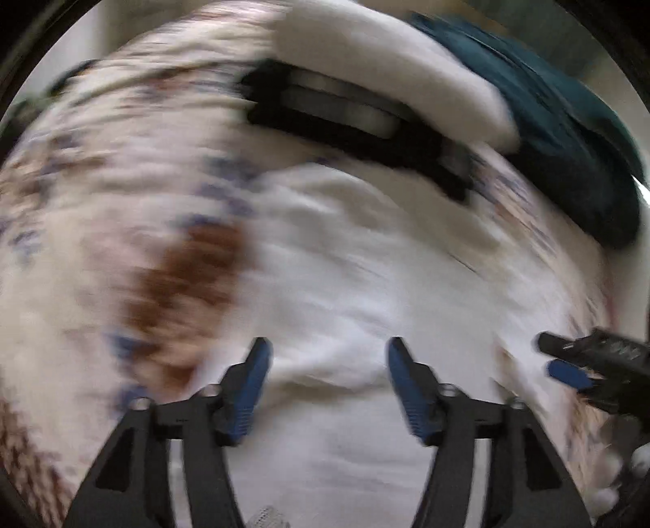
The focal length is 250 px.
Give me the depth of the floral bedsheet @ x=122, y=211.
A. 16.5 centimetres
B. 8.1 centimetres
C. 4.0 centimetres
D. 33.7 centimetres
A. 16.5 centimetres
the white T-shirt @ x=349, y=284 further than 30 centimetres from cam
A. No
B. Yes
A. No
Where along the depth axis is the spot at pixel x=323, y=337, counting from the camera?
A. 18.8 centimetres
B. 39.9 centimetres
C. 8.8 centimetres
A. 18.8 centimetres
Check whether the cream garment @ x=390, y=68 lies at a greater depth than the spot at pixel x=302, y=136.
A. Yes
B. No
B. No
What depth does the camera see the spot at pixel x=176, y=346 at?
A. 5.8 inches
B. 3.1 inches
A. 5.8 inches
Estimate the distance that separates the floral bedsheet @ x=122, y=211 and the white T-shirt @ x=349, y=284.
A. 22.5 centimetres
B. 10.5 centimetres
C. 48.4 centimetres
A. 22.5 centimetres
